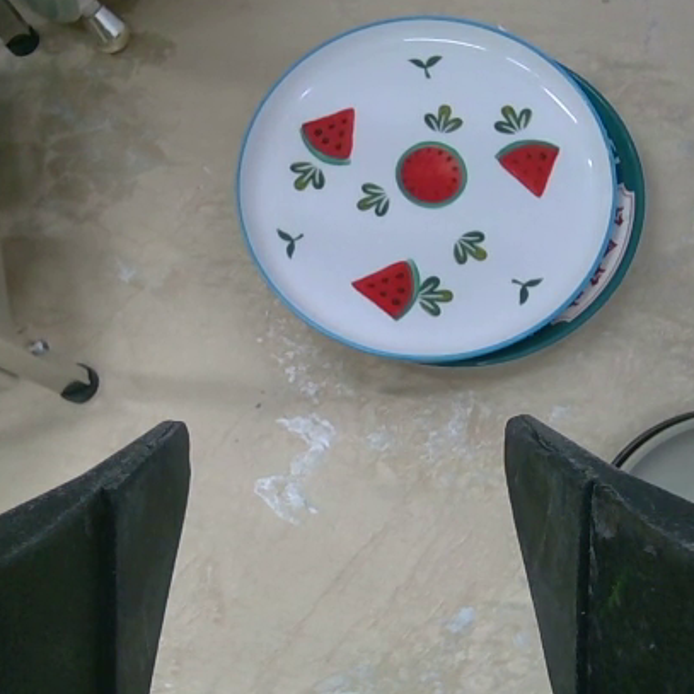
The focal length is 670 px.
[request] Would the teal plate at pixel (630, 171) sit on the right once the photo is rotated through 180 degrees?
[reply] No
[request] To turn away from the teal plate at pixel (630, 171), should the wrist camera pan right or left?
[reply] Left
